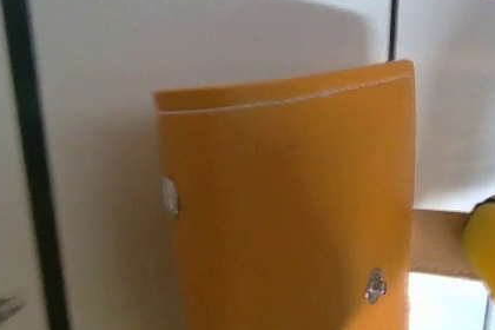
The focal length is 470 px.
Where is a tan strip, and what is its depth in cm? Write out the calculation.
Position in the image: (440, 245)
Edge pixels: (444, 275), (446, 211)
Apparent size = sqrt((446 - 444)**2 + (275 - 211)**2) = 64 px
Physical size ~ 2.2 cm
Depth = focal length * physical size / apparent size = 470 * 2.2 / 64 = 16.2 cm
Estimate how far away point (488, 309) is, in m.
0.239
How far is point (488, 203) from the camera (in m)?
0.138
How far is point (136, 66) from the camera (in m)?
0.085
